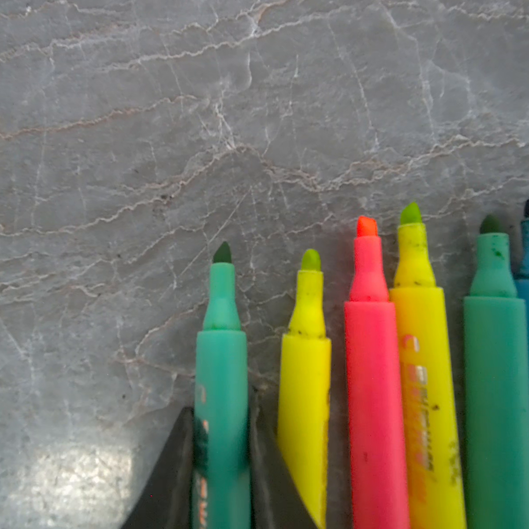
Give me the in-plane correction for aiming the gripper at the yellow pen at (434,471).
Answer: right 0.06 meters and down 0.00 meters
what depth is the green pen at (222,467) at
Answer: 0.08 meters
